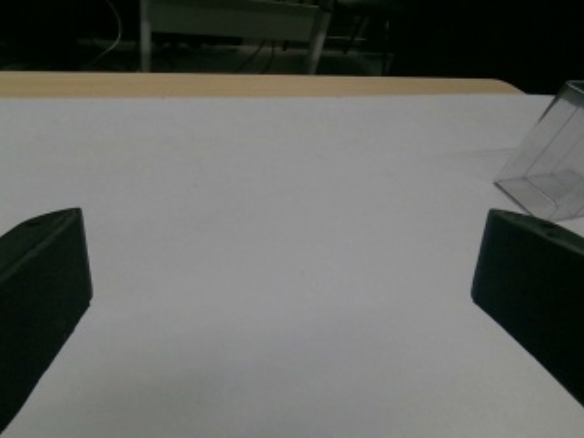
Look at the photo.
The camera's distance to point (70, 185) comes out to 27cm.
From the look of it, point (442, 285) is 28cm from the camera.
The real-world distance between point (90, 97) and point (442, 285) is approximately 37cm.
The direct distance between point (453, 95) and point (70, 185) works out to 49cm.
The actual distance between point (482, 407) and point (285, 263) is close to 13cm.
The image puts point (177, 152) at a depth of 32cm.
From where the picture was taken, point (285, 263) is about 26cm away.
